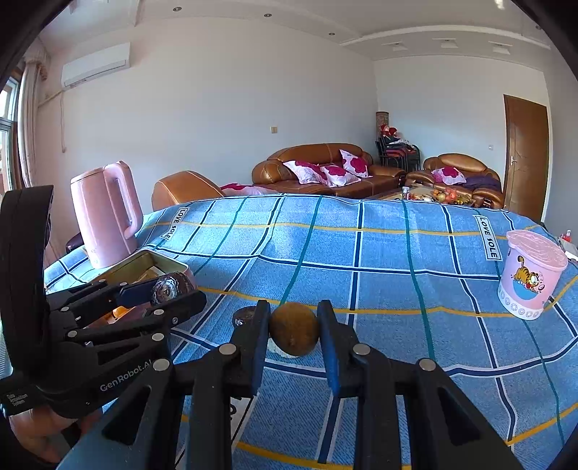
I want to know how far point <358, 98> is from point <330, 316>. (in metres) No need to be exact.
Roughly 4.28 metres
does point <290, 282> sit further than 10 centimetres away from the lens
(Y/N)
Y
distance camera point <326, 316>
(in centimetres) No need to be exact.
Roughly 10 centimetres
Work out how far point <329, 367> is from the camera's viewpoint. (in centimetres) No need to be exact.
Roughly 8 centimetres
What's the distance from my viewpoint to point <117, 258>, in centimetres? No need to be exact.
Roughly 38 centimetres
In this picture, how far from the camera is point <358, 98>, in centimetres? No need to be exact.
Roughly 319 centimetres
